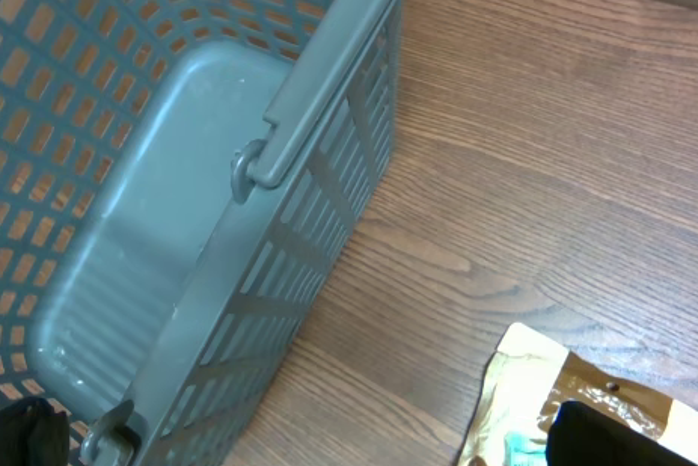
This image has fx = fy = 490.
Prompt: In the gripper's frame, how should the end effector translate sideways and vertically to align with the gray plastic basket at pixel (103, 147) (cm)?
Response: left 17.2 cm, down 3.4 cm

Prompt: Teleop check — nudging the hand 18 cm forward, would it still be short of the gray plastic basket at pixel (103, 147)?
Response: yes

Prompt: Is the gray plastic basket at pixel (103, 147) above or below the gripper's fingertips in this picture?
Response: above

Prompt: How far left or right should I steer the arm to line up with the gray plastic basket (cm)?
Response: left 17.2 cm

